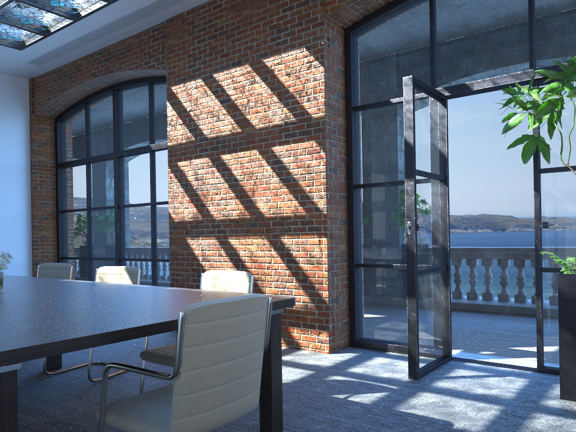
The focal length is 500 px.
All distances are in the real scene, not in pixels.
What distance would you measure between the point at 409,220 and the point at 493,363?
1.61 m

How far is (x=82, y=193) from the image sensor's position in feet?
28.1

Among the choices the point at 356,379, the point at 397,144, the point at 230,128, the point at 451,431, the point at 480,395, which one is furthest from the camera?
the point at 230,128

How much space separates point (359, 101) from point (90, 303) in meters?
3.53

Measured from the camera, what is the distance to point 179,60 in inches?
247

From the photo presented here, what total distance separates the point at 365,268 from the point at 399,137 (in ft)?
4.54

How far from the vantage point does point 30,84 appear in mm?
8663

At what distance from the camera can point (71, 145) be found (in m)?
8.77

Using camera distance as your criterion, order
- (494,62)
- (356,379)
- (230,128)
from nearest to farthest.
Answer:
(356,379) → (494,62) → (230,128)

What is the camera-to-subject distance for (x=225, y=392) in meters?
2.13

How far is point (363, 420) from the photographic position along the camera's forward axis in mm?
3172

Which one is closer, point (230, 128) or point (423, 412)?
point (423, 412)

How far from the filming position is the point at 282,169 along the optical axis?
5.29 meters

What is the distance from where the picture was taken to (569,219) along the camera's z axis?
408cm

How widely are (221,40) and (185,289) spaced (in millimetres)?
3499

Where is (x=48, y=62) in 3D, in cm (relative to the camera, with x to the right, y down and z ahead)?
(-380, -275, 792)

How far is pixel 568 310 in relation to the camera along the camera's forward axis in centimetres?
347

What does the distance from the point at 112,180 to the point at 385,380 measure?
576 cm

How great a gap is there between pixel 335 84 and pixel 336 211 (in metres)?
1.31

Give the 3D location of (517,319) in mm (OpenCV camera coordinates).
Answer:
(3085, 1129, 6708)

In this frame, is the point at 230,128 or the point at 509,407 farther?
the point at 230,128

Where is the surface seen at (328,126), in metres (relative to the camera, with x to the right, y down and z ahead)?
(0.41, -1.10, 5.01)

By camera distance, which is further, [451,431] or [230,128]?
[230,128]
